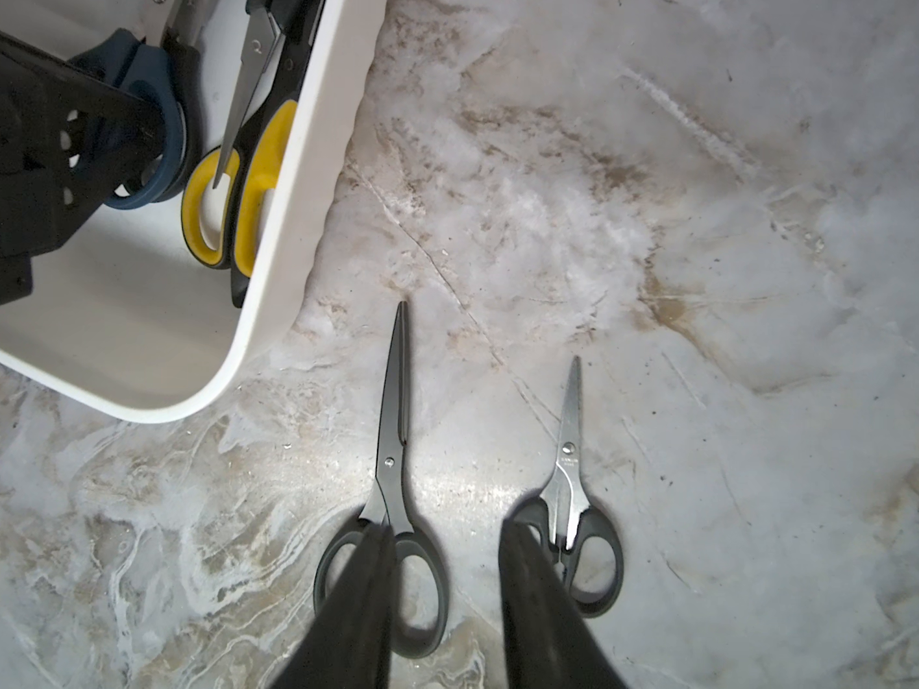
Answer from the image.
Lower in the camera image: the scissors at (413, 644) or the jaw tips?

the scissors at (413, 644)

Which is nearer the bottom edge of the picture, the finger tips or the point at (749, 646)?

the point at (749, 646)

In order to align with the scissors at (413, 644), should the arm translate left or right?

left

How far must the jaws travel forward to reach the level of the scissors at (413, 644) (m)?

0.070 m

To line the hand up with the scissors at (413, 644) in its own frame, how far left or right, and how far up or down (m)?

left by 0.021 m; down by 0.173 m

